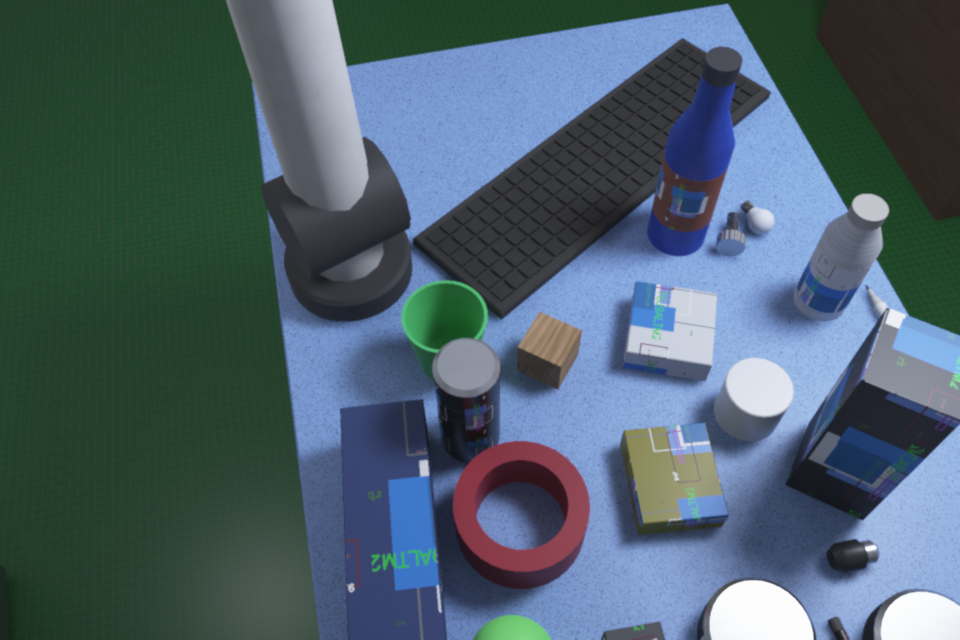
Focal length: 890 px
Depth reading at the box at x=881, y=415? 0.63 metres
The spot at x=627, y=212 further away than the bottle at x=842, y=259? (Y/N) Y
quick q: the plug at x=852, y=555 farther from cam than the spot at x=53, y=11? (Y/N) N
